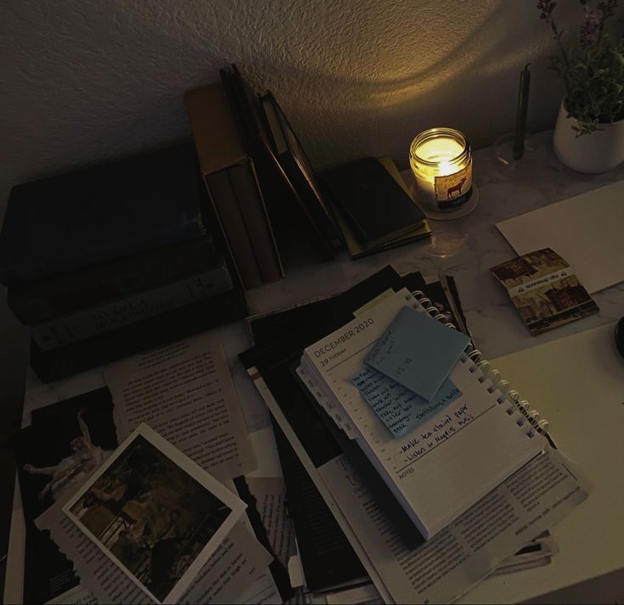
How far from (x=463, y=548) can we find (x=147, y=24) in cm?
74

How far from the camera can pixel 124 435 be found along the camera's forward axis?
32.3 inches

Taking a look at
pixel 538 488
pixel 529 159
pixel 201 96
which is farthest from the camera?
pixel 529 159

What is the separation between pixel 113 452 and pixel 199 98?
1.61 ft

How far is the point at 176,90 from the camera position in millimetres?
890

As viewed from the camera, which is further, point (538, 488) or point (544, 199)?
point (544, 199)

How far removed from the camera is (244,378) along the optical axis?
2.84ft

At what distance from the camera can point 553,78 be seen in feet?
3.40

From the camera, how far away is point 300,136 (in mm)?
1016

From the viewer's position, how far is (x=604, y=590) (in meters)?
0.77

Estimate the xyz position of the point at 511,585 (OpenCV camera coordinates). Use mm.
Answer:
(211, 299, 664)

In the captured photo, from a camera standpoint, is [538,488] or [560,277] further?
[560,277]

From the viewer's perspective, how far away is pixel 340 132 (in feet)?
3.35

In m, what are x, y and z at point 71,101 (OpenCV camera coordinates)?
(-0.33, -0.28, 0.87)

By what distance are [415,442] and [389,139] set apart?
1.78 ft

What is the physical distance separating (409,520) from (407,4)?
68 cm

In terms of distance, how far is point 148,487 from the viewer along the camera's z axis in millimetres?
771

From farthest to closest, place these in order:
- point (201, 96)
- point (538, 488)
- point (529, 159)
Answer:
point (529, 159), point (201, 96), point (538, 488)

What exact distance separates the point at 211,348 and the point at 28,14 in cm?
48

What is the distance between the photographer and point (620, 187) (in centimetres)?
97

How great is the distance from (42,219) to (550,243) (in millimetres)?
725

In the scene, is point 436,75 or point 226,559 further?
point 436,75

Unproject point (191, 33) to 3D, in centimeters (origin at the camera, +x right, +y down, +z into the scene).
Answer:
(-16, -36, 83)
